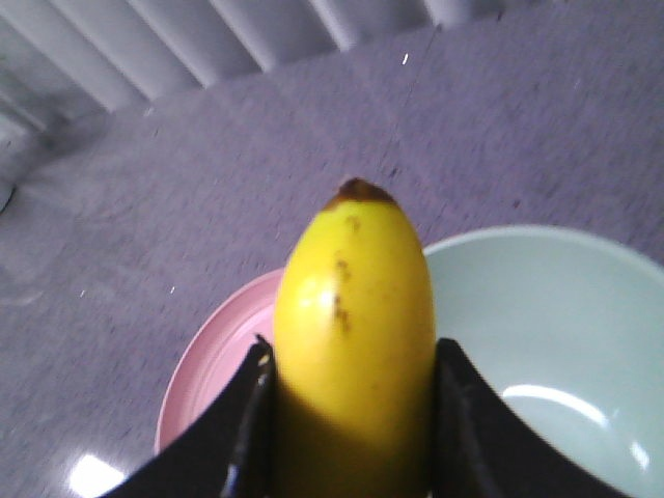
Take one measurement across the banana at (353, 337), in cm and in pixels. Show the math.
True size ≈ 3.2 cm
Opposite edges: (275, 337), (433, 339)
Apparent size = √((433 − 275)² + (339 − 337)²) = 158 px
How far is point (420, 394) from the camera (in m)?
0.098
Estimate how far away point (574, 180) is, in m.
0.371
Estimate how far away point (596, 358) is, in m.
0.268
